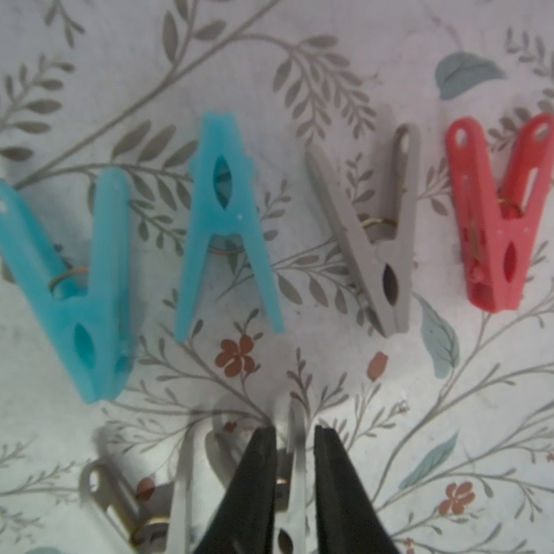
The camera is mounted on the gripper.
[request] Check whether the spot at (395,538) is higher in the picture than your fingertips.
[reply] No.
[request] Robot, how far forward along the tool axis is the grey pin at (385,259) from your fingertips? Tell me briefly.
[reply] About 1.8 centimetres, forward only.
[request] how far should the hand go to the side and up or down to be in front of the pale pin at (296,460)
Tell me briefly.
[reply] Shift 0.0 centimetres to the right and 1.1 centimetres down.
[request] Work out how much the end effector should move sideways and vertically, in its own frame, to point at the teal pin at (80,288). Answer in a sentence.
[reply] Move the gripper 5.8 centimetres to the left and 4.7 centimetres up.
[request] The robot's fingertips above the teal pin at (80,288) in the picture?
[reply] No.
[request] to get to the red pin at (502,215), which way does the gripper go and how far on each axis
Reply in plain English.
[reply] 6.4 centimetres to the right, 5.9 centimetres up and 3.1 centimetres forward from the fingertips.
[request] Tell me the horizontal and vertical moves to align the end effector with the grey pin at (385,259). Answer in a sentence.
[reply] The move is 2.5 centimetres to the right and 5.2 centimetres up.
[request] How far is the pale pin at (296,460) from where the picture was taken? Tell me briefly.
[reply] 10.3 centimetres, roughly.
